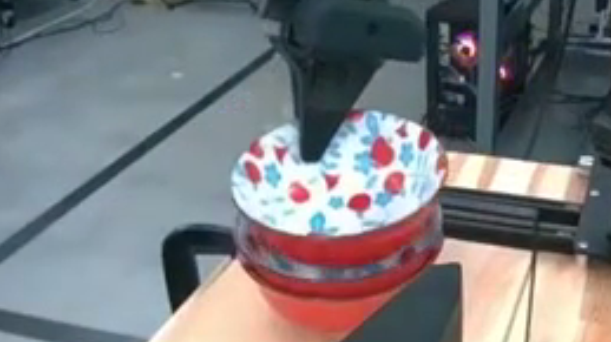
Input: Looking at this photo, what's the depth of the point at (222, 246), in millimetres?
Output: 766 millimetres.
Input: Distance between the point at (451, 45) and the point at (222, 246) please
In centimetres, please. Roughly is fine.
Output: 201 centimetres.
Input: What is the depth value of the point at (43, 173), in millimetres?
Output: 2860 millimetres.
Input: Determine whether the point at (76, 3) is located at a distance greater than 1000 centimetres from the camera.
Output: No.
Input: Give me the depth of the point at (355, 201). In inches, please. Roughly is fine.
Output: 19 inches.
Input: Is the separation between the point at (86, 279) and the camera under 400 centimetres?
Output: Yes.
